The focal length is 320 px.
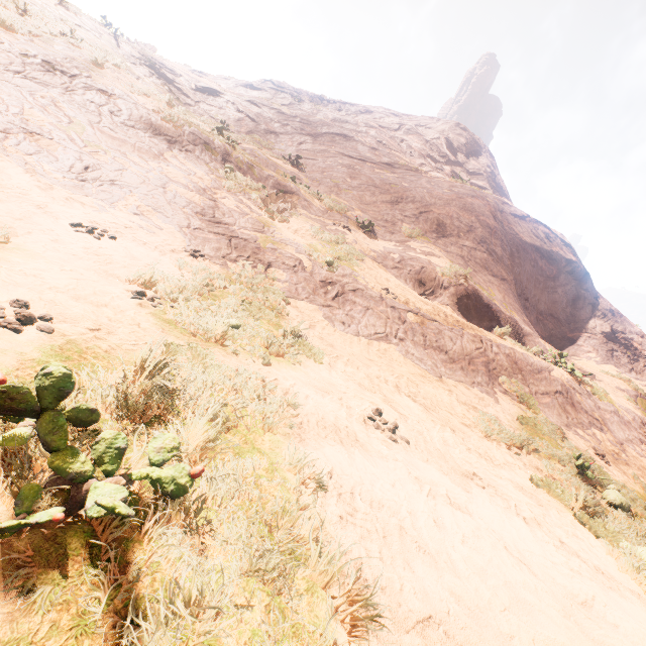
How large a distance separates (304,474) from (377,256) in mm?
9485

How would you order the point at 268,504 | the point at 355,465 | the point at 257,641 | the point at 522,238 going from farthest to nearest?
the point at 522,238 → the point at 355,465 → the point at 268,504 → the point at 257,641

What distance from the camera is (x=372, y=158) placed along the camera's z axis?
2164 cm

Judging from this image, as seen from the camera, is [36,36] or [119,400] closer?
[119,400]

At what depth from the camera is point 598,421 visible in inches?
360

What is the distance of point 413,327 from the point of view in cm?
796

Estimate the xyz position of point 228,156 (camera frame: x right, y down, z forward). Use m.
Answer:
(-3.27, -5.75, 11.18)

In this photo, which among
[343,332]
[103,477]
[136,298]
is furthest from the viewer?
[343,332]

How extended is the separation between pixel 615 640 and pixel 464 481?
1499 mm

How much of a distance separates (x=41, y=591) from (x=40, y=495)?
1.24 ft

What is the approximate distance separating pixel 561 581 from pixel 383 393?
2845 mm

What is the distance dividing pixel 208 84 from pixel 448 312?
23.5 meters

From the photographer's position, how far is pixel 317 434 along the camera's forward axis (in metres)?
3.16

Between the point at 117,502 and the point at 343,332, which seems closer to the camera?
the point at 117,502

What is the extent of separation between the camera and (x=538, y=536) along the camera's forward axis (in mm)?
3342

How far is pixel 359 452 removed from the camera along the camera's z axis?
3172 millimetres

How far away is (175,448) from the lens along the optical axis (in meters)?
1.82

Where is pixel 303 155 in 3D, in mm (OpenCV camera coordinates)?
(-1181, -10021, 19375)

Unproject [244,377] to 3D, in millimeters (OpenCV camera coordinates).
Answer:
(-813, 561, 3357)

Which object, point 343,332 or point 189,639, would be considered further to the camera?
point 343,332

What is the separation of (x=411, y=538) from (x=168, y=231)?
707 centimetres

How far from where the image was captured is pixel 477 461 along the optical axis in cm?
445

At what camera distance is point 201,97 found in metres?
20.2
